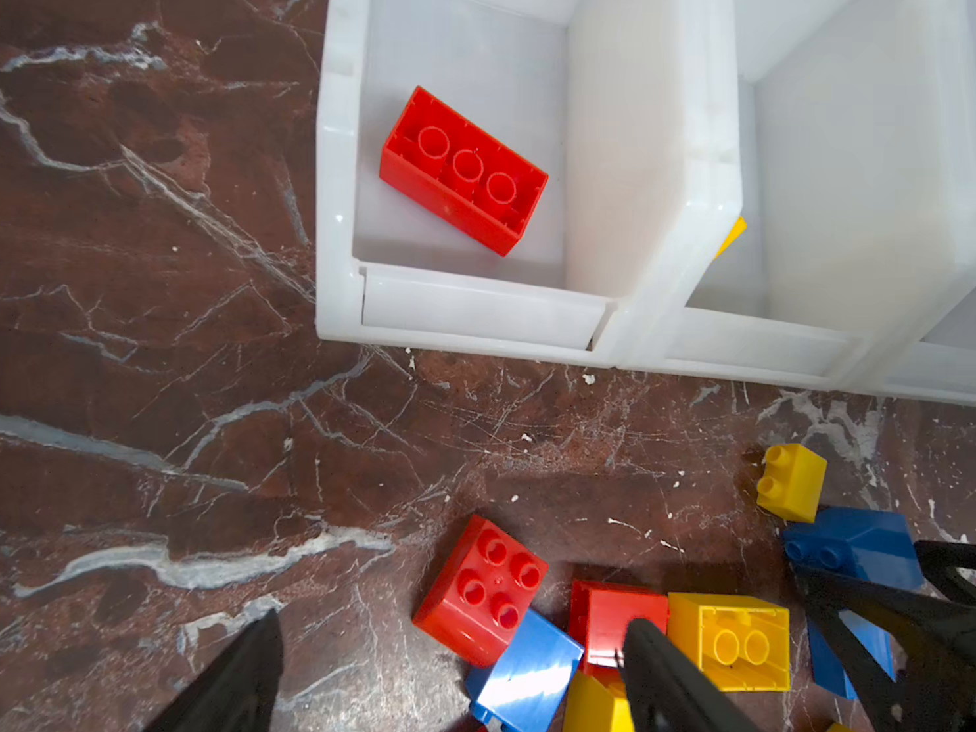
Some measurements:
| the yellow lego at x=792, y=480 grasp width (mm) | 28 |
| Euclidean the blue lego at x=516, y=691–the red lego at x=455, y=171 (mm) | 195 |
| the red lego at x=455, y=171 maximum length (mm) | 65 |
